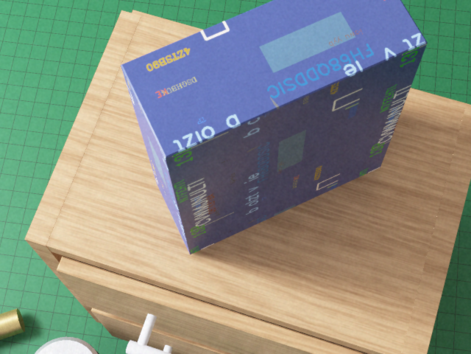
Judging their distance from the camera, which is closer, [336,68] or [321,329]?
[336,68]

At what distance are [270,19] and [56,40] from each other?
25.27 inches

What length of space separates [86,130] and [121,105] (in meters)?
0.034

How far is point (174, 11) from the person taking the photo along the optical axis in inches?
43.24

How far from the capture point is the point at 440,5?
1094 millimetres

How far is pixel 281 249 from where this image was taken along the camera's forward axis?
2.149 ft

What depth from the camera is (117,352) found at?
95.2 centimetres

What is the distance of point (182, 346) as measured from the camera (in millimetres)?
835

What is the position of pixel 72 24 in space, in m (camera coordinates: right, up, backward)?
(-0.203, 0.190, -1.094)

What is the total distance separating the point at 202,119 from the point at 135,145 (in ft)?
0.713

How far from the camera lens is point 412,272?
0.647 metres

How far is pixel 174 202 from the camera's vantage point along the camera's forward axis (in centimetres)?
55.6

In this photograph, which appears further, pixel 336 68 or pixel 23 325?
pixel 23 325

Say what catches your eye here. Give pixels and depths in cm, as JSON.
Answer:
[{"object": "box", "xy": [271, 108], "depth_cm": 47.9}]

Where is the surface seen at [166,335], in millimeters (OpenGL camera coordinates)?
(-63, -146, -807)

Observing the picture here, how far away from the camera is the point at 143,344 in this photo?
2.342 feet

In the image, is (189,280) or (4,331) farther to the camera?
(4,331)

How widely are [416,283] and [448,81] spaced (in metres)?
0.473
